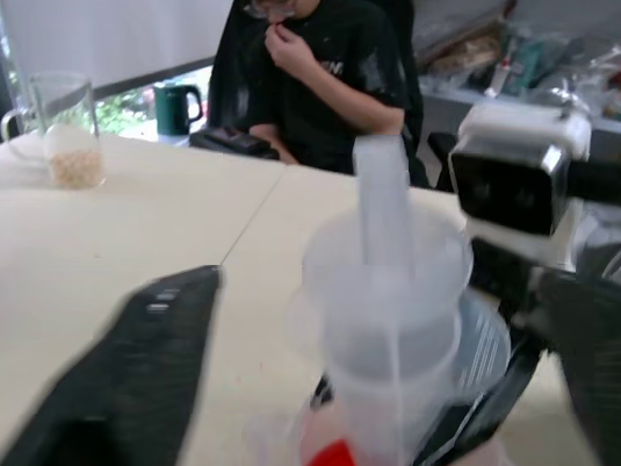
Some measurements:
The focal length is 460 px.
[INFO] additional distance the person at pixel (311, 72) beyond pixel (190, 288) (cm): 90.4
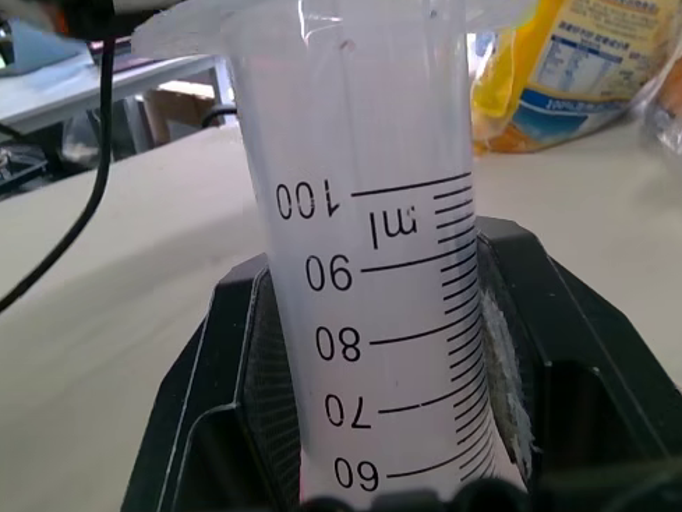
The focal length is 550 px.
[INFO] additional distance pixel (95, 370) beyond pixel (452, 11) (cm): 19.4
